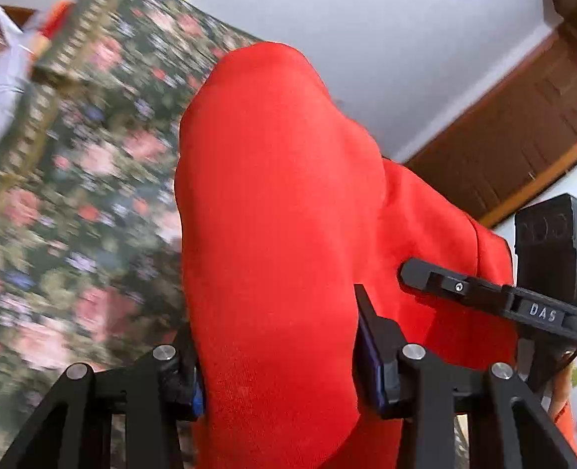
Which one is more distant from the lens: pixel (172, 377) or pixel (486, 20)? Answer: Pixel (486, 20)
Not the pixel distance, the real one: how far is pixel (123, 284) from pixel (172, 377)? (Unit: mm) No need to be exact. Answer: ~245 mm
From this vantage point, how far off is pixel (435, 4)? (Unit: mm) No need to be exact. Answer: ~1130 mm
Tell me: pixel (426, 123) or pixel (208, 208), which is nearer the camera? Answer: Pixel (208, 208)
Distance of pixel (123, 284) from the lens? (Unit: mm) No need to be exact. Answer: ~277 mm
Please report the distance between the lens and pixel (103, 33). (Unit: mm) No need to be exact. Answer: ~292 mm
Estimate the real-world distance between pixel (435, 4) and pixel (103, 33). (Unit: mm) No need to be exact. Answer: ~1628 mm
